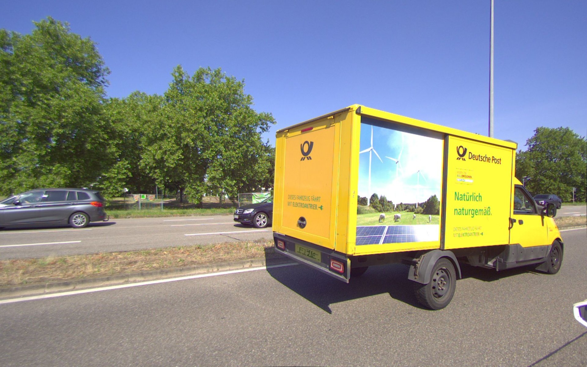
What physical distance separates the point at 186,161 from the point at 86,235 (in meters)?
23.6

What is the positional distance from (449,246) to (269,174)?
8.84 feet

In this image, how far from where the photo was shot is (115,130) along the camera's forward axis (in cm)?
2825

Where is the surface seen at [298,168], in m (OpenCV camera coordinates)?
(0.02, -0.16, 2.77)

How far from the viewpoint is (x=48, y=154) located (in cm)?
2362

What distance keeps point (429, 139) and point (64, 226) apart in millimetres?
13711

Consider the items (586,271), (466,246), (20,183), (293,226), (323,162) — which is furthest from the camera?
(20,183)

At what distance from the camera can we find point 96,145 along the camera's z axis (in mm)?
27144

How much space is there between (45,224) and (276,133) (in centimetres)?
1484

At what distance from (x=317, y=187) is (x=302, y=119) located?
63 cm

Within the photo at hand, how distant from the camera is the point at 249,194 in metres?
2.81

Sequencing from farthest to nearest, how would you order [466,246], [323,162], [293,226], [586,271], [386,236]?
[586,271]
[466,246]
[386,236]
[323,162]
[293,226]

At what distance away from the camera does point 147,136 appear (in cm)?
3273

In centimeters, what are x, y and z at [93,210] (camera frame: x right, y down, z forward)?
(-844, 99, 1255)

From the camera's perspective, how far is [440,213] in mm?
3784

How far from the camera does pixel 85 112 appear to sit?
2454 cm

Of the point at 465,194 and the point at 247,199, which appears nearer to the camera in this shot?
the point at 247,199

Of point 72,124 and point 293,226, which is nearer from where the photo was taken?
point 293,226

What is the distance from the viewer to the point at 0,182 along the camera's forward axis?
22.0 metres

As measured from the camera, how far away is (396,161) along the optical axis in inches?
131

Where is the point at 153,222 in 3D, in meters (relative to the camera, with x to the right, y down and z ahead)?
(-6.56, 1.61, 13.88)

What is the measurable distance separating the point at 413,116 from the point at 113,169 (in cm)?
2940
